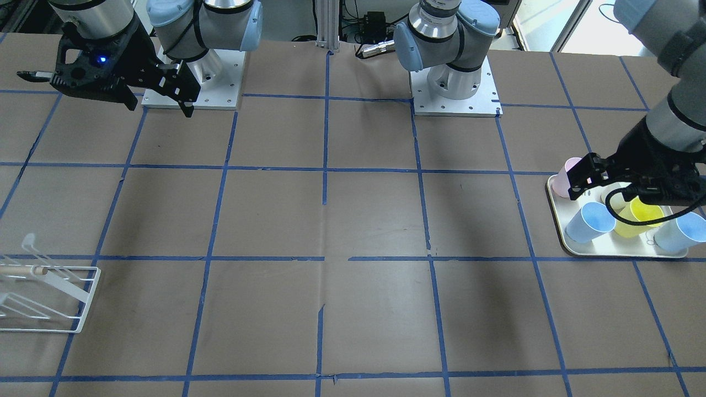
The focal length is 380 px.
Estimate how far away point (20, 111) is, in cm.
101.9
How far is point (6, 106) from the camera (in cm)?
102.9
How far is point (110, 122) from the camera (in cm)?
101.5
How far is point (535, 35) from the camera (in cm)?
253.7
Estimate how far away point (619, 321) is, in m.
0.812
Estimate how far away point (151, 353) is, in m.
0.740
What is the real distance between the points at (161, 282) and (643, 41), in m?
0.905
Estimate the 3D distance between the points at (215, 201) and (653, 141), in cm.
82.7
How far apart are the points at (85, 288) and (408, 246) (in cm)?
68.8
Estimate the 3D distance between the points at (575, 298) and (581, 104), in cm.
60.6
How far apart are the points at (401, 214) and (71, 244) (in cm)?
73.6
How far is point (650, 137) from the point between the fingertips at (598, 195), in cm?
16.7
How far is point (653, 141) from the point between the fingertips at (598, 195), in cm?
17.0
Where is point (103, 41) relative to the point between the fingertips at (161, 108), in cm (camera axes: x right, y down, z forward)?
1.7, -3.6, -16.8
